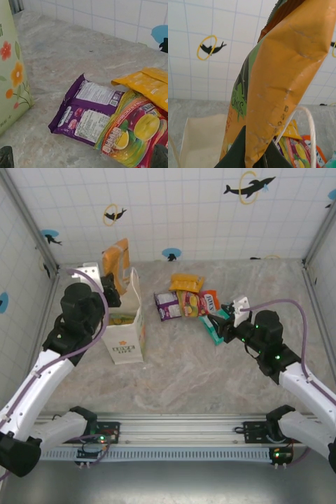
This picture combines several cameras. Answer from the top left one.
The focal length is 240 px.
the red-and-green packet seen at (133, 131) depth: 35.8 centimetres
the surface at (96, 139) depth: 38.2 centimetres
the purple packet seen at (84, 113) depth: 40.8 centimetres
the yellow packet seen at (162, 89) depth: 40.7 centimetres
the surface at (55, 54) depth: 61.1 centimetres
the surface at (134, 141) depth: 34.8 centimetres
